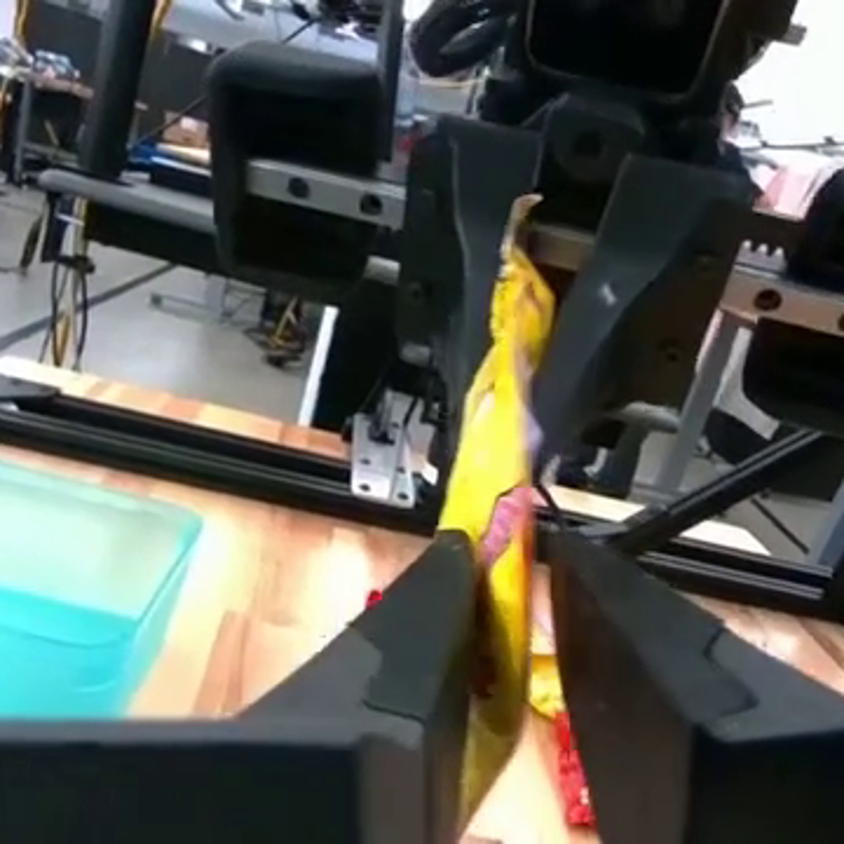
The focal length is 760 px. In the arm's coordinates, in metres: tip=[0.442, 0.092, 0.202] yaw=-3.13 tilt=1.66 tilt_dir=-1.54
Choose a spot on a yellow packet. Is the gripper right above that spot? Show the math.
Yellow packet: pixel (493, 615)
Spot straight below the gripper: (515, 561)
Gap right in the image ≈ -0.003 m
Gap up in the image ≈ -0.014 m
Image right, in the arm's axes = (cos(yaw), sin(yaw)) = (cos(-3.13), sin(-3.13)) = (-1.000, -0.012)
Image up, in the arm's axes = (-sin(yaw), cos(yaw)) = (0.012, -1.000)
Move = gap right × image right + gap up × image up = -0.003 × (-1.000, -0.012) + (-0.014) × (0.012, -1.000) = (0.003, 0.014) m
Target = tip + move = (0.442, 0.092) + (0.003, 0.014) = (0.445, 0.106) m
Distance to move = √(0.003² + 0.014²) = 0.014 m
Lined up (within 0.02 m)? 0.014 < 0.02, so yes
